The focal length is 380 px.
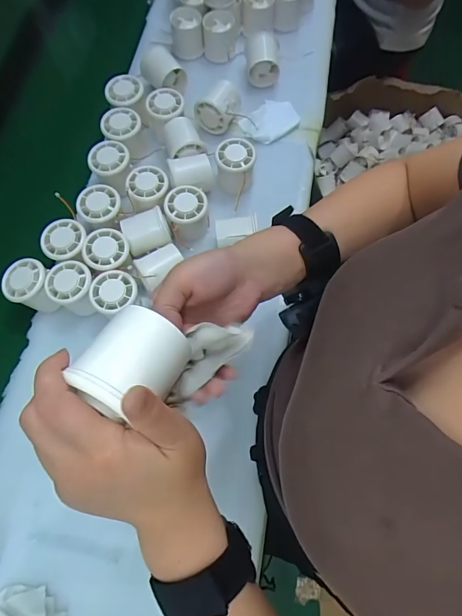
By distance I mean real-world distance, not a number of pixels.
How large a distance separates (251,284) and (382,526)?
0.169 meters

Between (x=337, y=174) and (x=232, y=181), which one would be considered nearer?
(x=232, y=181)

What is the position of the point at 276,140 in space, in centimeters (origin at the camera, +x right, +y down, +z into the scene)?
(7.1, -26.4, 59.0)

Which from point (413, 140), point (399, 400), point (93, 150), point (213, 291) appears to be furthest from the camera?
point (413, 140)

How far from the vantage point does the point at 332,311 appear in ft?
0.753

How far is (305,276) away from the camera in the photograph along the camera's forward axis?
30.2 centimetres

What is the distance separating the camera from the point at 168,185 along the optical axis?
50.4cm

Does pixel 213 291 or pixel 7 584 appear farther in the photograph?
pixel 7 584

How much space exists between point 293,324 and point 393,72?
1.129 metres

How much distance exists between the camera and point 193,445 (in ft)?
0.655

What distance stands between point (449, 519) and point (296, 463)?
0.075m

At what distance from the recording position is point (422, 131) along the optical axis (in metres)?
1.132

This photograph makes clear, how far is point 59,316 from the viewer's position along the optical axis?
0.489 m

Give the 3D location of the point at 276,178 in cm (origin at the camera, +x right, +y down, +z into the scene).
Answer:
(7.6, -21.3, 61.8)

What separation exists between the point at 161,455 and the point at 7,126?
139.8cm

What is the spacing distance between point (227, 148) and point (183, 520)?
18.10 inches

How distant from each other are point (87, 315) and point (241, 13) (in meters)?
0.584

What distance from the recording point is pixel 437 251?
0.627 ft

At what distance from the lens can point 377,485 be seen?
0.523 ft

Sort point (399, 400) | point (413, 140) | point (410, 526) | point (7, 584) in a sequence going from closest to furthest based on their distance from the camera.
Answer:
point (410, 526) < point (399, 400) < point (7, 584) < point (413, 140)

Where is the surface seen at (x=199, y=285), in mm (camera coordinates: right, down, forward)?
(-21, -15, 251)

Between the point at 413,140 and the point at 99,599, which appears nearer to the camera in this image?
the point at 99,599

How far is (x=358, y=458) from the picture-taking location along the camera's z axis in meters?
0.169
